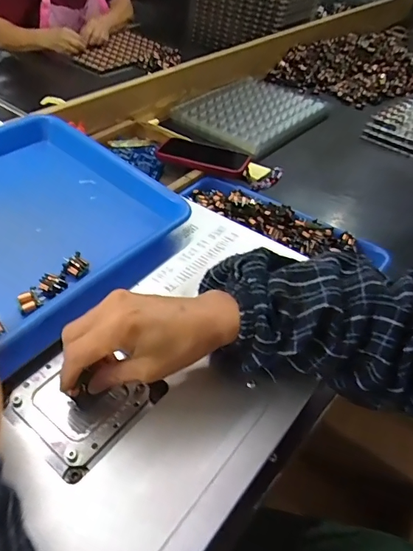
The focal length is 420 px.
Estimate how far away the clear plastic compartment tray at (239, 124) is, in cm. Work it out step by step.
Edges: (169, 124), (329, 107)
Actual span ~ 38.3 cm
Apparent span = sqrt((329 - 169)**2 + (124 - 107)**2) = 161 px
Distance = focal length * actual span / apparent span = 420 * 38.3 / 161 = 99.9 cm
